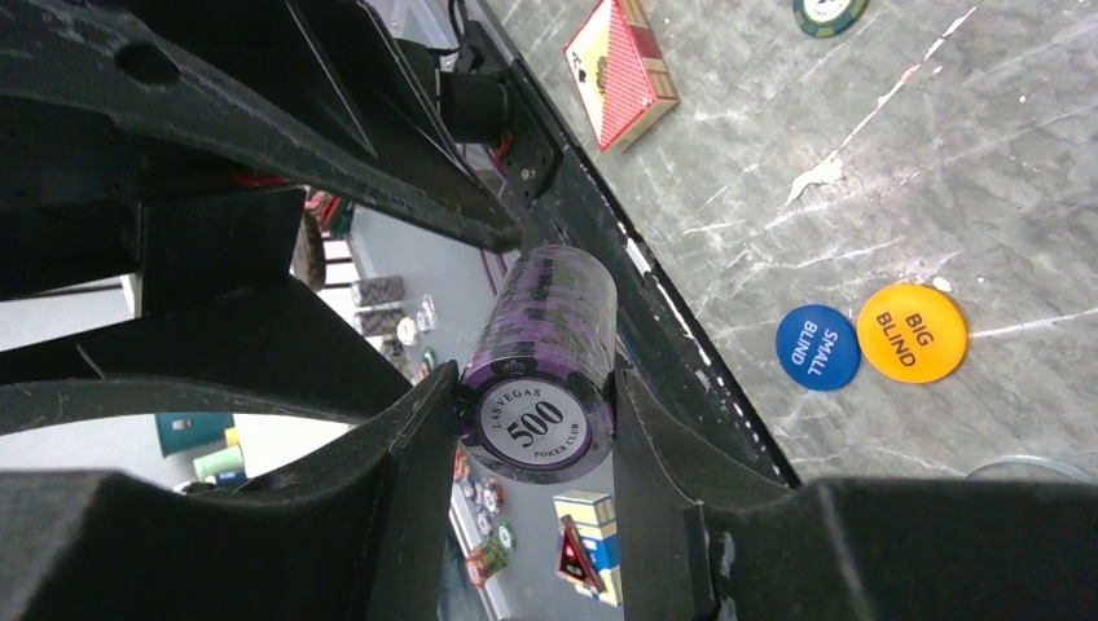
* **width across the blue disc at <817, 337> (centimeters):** 4.4
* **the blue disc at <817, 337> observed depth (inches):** 12.3
